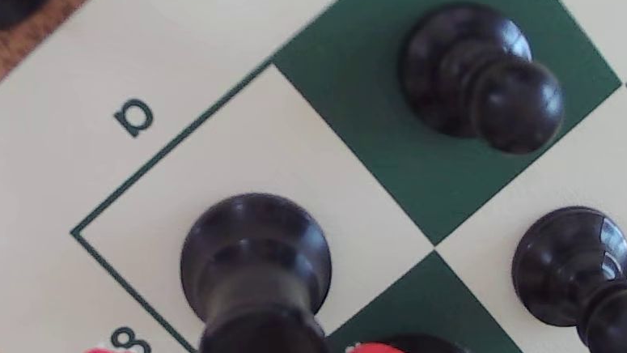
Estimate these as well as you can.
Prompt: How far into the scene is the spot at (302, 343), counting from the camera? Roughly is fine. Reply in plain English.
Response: The camera is 11 centimeters from the spot at (302, 343).

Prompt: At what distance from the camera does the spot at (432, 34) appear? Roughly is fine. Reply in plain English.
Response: Maybe 13 centimeters.

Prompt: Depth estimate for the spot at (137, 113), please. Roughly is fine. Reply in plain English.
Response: I'd say 13 centimeters.

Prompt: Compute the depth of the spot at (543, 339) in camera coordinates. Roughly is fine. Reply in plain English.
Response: Estimated at 15 centimeters.

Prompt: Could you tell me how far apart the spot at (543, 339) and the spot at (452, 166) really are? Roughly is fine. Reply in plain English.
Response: They're about 3 centimeters apart.

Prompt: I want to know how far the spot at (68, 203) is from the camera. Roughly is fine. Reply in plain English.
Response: The spot at (68, 203) sits about 14 centimeters away.

